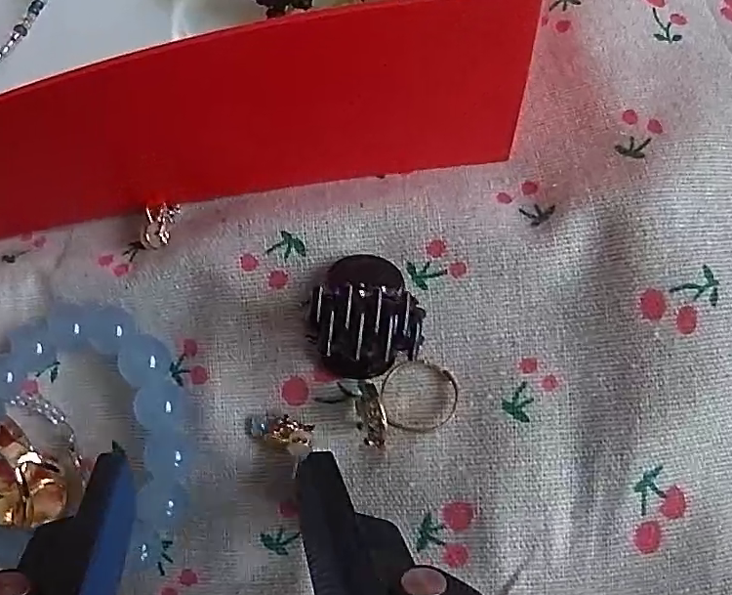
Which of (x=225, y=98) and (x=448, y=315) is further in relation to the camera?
(x=448, y=315)

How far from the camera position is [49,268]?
0.14 meters

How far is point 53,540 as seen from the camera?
0.262 feet

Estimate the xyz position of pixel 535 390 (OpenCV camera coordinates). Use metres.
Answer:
(0.035, 0.018, 0.118)

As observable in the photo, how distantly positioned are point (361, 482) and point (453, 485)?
1.9 centimetres

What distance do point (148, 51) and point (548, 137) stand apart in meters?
0.09

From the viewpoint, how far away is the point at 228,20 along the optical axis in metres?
0.11

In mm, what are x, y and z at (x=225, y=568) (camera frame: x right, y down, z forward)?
(-28, 58, 117)

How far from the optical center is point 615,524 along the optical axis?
0.11m

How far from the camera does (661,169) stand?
0.12 metres

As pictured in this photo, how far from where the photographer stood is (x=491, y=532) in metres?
0.11

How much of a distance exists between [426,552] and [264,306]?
6.2 centimetres

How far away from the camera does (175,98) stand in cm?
9.6

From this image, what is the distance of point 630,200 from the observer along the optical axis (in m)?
0.12

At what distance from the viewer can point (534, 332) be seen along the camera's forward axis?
120mm

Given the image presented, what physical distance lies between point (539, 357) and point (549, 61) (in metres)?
0.07

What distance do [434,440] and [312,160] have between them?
62 millimetres

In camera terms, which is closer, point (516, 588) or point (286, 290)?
point (516, 588)

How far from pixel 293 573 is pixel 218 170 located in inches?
3.41

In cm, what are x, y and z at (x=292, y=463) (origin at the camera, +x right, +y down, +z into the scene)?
(-1.5, 3.5, 12.2)

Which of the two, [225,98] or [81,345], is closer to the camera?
[225,98]
